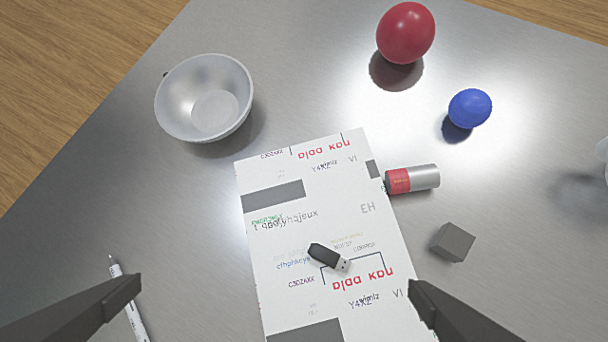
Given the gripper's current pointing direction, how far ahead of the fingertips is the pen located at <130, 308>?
About 18.1 cm
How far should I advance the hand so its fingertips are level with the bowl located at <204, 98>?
About 29.0 cm
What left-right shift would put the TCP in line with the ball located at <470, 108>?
Right by 18.2 cm
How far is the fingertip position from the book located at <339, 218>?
About 19.7 cm
